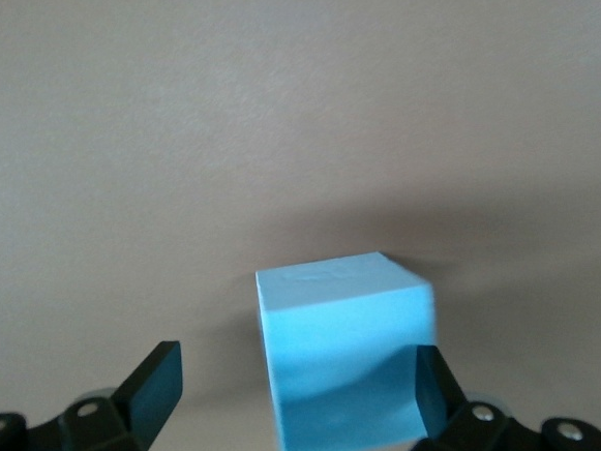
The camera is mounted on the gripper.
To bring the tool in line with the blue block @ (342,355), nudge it right.
